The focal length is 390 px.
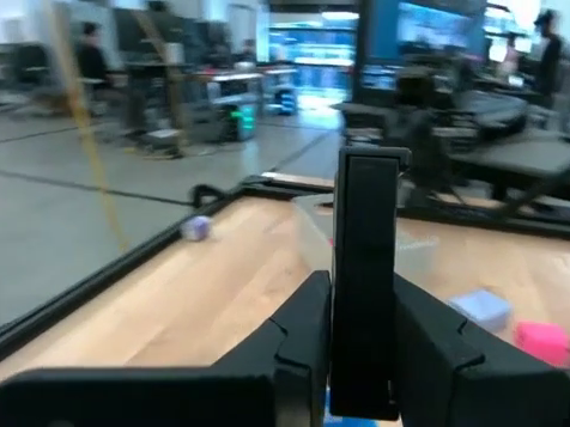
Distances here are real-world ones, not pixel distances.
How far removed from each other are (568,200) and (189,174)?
11.185ft

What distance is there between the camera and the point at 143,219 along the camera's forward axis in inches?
110.33

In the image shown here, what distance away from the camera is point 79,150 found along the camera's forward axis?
4584mm

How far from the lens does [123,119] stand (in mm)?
4396

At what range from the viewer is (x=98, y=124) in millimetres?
4583

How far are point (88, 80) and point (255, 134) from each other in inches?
78.24

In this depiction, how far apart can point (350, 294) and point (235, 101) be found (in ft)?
16.525

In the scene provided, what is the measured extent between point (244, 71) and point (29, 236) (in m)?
3.251

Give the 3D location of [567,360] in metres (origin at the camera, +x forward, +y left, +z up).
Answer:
(0.376, -0.294, -0.154)

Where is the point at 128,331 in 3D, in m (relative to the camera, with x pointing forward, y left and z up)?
(0.435, 0.169, -0.129)

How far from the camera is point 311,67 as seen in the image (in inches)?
195.55

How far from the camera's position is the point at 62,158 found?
13.973 ft

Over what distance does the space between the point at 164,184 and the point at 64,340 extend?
3225mm

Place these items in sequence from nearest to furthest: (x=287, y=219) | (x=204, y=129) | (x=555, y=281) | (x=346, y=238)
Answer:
1. (x=346, y=238)
2. (x=555, y=281)
3. (x=287, y=219)
4. (x=204, y=129)

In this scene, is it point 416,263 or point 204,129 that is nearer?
point 416,263

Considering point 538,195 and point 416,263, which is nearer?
point 416,263

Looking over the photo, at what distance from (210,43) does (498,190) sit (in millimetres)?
4344

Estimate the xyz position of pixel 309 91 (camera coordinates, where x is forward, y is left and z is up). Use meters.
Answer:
(5.042, -0.328, 1.588)

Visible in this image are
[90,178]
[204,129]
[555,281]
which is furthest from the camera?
[204,129]

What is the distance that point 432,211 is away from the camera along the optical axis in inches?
28.58

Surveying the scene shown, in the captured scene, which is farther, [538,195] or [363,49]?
[363,49]

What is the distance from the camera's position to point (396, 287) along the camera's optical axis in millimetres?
90

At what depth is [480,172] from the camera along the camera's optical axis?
0.925 meters
